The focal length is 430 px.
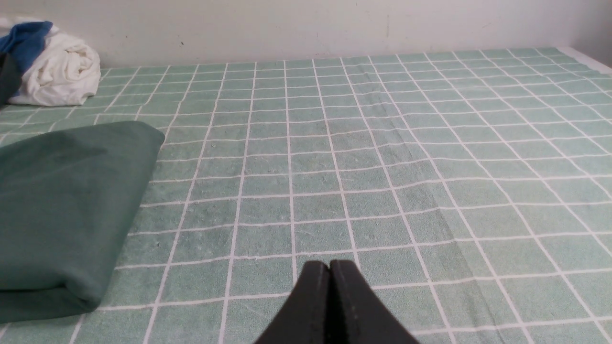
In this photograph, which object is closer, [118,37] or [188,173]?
[188,173]

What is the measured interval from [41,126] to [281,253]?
0.399 meters

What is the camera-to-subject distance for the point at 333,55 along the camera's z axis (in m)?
0.768

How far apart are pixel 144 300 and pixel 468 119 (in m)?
0.428

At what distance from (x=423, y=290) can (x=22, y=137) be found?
49.6 centimetres

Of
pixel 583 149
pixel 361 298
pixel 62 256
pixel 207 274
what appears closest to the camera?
pixel 361 298

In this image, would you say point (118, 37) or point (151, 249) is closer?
point (151, 249)

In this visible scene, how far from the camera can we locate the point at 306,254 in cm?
34.8

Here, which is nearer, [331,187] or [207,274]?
[207,274]

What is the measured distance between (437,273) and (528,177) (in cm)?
17.7

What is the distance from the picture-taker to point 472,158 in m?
0.468

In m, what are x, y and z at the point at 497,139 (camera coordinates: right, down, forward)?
(0.211, -0.046, 0.503)

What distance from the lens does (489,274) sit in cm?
32.6

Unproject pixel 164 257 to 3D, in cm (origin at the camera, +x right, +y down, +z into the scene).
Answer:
(-12.1, 6.2, 34.9)

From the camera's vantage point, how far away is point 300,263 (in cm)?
33.9

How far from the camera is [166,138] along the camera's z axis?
520 mm

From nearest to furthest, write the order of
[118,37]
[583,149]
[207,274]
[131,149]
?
[207,274] < [131,149] < [583,149] < [118,37]

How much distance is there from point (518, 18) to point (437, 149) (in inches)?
16.59

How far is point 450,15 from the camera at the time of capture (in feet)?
2.422

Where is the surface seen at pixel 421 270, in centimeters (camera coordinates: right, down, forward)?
(8.1, 6.9, 33.0)

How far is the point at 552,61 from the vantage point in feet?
2.405

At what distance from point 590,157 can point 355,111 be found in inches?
10.77

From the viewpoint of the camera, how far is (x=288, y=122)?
1.816ft
